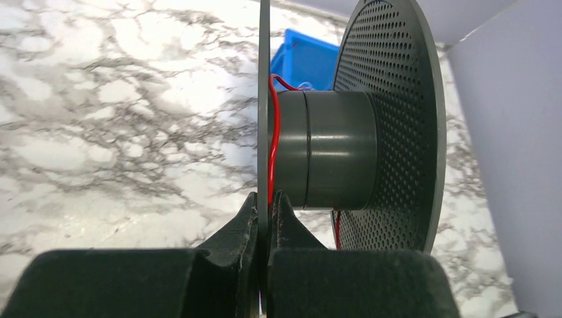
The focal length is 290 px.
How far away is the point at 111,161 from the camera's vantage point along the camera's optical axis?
0.413 metres

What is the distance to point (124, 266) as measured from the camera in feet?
0.108

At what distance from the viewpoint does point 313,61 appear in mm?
525

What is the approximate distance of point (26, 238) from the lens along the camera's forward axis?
0.352m

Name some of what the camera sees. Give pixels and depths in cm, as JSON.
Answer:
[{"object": "spool flange", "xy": [264, 99], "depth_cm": 10.1}]

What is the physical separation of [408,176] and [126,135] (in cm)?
42.8

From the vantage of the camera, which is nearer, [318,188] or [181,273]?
[181,273]

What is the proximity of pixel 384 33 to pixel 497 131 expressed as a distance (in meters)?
0.802

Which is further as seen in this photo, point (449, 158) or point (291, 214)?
point (449, 158)

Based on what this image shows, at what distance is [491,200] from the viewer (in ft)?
2.501

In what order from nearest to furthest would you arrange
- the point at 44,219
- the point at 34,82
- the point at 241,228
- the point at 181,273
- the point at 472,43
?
the point at 181,273
the point at 241,228
the point at 44,219
the point at 34,82
the point at 472,43

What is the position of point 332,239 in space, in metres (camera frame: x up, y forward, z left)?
(-0.140, 0.521, -0.088)

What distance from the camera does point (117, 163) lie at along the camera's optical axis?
0.416 meters

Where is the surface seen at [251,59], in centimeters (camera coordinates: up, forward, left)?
(20.2, 56.1, 6.3)

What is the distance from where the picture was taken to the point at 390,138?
13.6cm

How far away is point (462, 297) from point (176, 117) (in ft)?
2.243

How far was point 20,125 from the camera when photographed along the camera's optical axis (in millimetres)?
381

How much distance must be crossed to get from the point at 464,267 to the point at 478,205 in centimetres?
17.3
